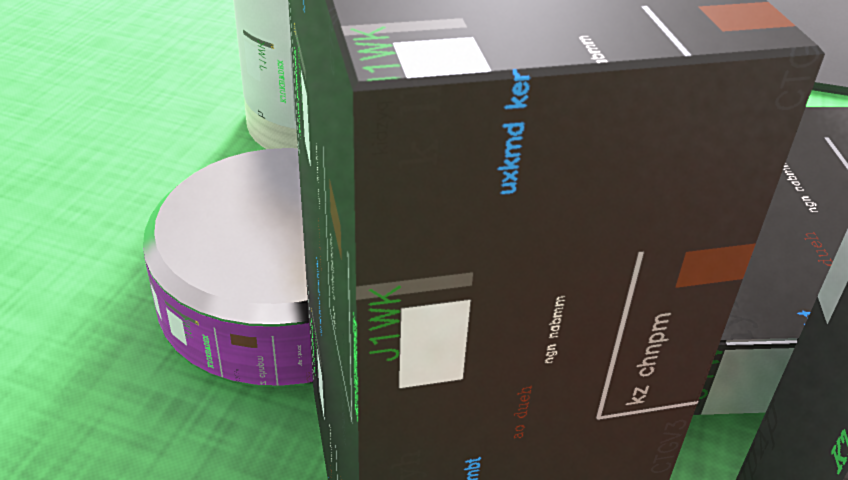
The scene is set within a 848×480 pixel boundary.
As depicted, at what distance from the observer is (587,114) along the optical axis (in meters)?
0.110

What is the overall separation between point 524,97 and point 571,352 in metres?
0.049

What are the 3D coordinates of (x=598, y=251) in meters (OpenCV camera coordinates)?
(0.025, 0.002, 0.126)

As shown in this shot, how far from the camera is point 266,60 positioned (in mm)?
339

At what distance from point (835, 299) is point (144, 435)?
186 millimetres

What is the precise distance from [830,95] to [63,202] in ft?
1.121

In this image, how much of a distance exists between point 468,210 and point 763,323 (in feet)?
0.556

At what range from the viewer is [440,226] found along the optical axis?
0.383 ft

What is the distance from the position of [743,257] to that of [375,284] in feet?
0.184

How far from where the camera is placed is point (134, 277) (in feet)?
1.007

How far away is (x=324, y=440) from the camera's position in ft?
0.789

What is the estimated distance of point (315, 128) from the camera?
157 mm

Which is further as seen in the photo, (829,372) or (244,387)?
(244,387)

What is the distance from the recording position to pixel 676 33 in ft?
0.371

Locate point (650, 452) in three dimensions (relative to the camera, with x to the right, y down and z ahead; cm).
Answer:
(4.1, 3.9, 16.3)

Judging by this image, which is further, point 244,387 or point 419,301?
point 244,387

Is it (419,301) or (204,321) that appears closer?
(419,301)

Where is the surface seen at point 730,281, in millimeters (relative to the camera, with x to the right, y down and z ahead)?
(47, 6, 137)

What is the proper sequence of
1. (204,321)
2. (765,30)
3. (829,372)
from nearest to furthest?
(765,30) < (829,372) < (204,321)

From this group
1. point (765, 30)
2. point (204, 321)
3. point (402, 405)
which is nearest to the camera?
point (765, 30)

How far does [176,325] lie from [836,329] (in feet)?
0.585

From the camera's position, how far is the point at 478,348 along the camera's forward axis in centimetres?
13.4

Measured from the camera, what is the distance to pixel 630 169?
0.118 metres
